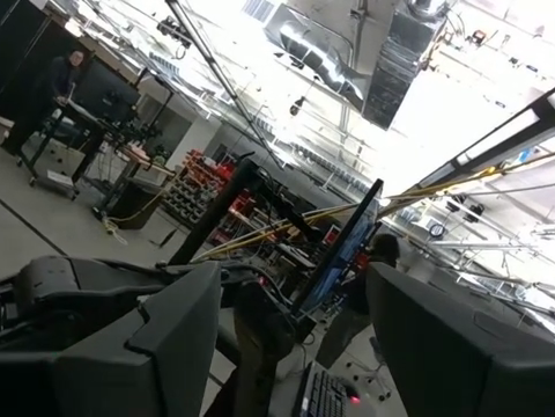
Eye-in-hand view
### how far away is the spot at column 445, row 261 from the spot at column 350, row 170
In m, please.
approximately 1.697 metres

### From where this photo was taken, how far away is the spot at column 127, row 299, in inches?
approximately 12.6 inches

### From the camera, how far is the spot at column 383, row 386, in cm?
approximately 426.6 centimetres

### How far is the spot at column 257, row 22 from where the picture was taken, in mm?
approximately 3563 millimetres

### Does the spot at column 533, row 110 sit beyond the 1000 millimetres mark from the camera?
yes

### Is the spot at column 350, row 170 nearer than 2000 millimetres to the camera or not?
no

